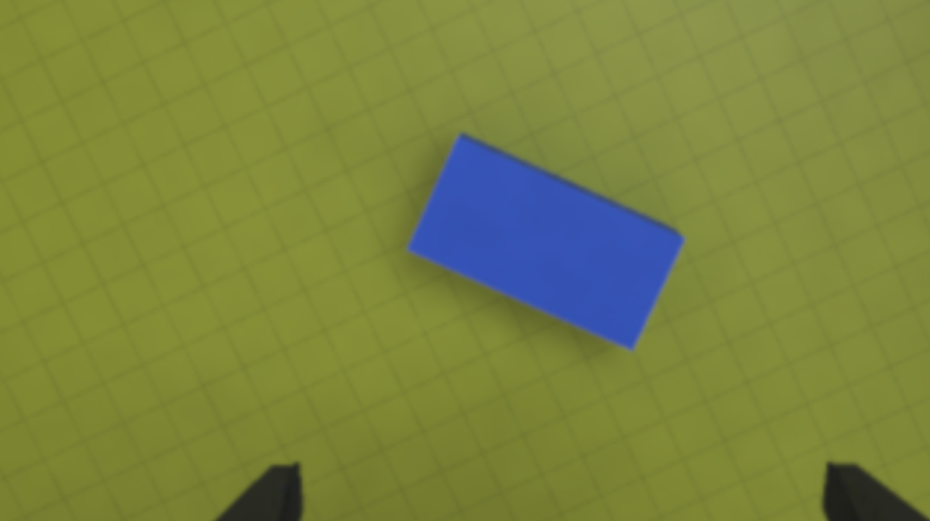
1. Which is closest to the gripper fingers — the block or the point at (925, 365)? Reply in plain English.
Out of the block and the point at (925, 365), the TCP is closer to the block.
